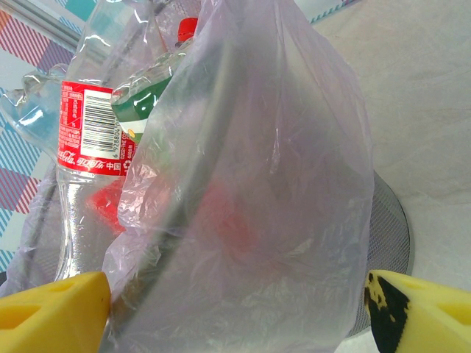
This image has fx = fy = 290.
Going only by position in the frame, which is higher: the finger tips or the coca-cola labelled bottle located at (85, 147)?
the coca-cola labelled bottle located at (85, 147)
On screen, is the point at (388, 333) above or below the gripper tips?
below
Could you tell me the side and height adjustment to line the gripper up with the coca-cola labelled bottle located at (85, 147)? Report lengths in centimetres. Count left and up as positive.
[7.9, 2.0]
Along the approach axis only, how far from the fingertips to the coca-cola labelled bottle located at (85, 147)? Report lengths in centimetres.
7.4
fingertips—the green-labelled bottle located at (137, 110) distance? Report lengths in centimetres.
7.4
